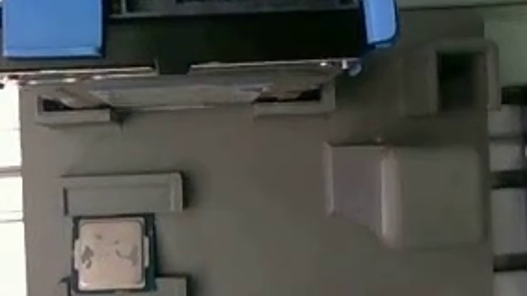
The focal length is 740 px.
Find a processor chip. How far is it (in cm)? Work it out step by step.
Location: (112, 255)
Edge pixels: (75, 255), (148, 255)
Size in pixels = 148 - 75 = 73 px
Real size ≈ 3.3 cm
Depth = focal length * real size / size in pixels = 740 * 3.3 / 73 = 33.5 cm
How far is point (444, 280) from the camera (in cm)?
34.3
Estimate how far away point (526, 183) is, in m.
0.349
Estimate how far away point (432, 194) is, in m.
0.203
